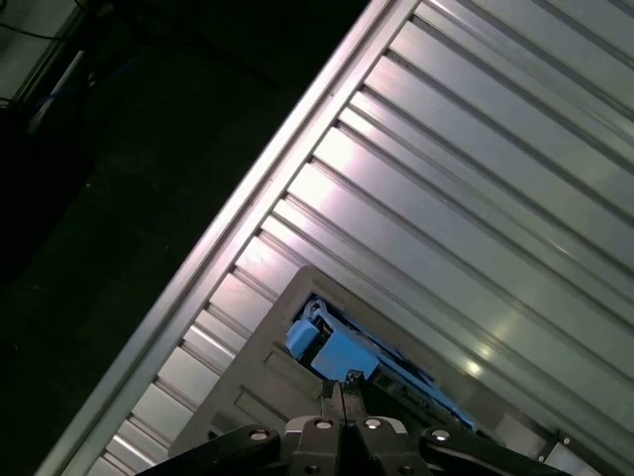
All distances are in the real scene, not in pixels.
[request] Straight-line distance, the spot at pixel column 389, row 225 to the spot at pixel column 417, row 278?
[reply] roughly 0.052 m
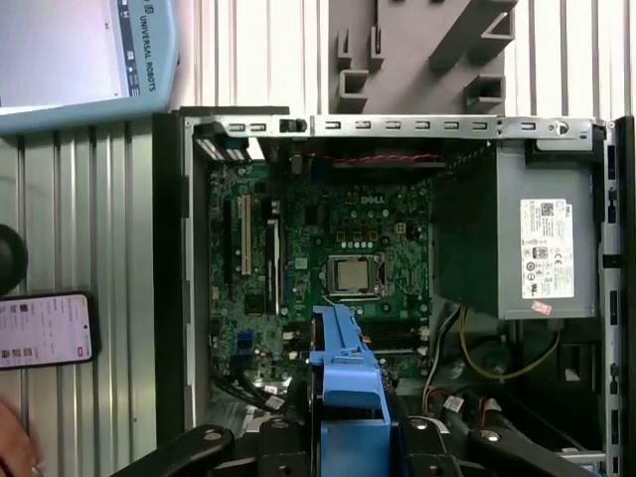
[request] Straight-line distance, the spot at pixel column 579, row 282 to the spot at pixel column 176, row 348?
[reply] roughly 0.311 m
